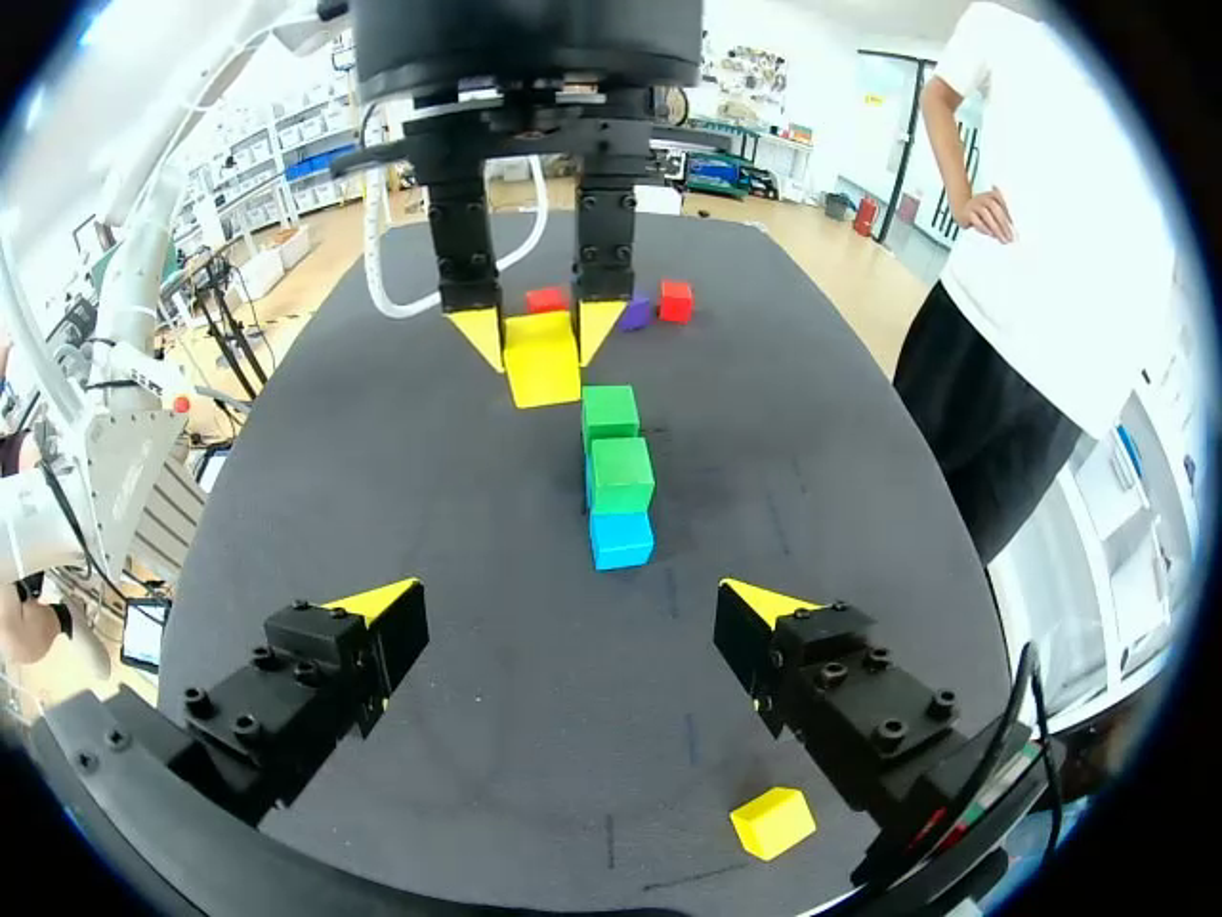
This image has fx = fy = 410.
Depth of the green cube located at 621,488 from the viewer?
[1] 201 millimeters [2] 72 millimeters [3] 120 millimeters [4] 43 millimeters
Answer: [1] 201 millimeters
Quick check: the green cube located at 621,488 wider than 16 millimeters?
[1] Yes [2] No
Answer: [1] Yes
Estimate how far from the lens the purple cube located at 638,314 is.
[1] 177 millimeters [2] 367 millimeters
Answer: [2] 367 millimeters
